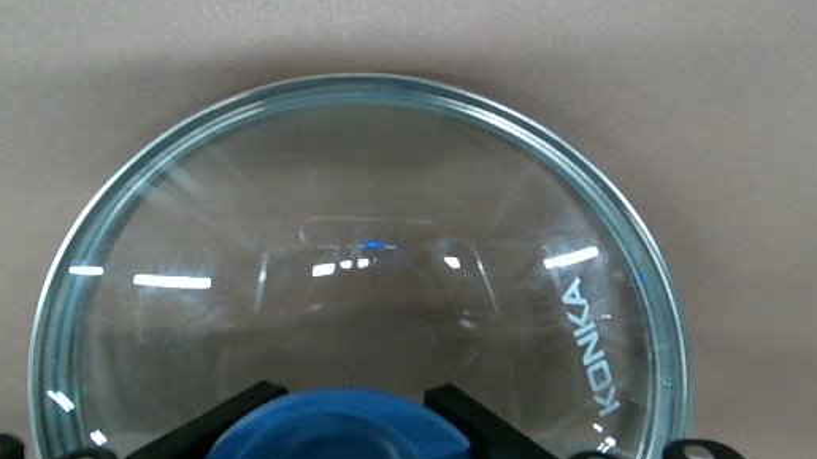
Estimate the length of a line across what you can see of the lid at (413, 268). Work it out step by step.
True span ≈ 16.2 cm
Edges: (52, 264), (666, 272)
Span in the image = √((666 - 52)² + (272 - 264)²) = 614 px
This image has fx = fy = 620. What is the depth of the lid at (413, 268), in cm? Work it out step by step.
Distance = focal length × true span / span in the image = 620 × 16.2 / 614 = 16.4 cm
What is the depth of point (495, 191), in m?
0.163
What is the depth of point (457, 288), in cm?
17.0
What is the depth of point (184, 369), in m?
0.172
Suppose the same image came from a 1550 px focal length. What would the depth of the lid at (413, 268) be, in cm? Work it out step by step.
Distance = focal length × true span / span in the image = 1550 × 16.2 / 614 = 40.9 cm
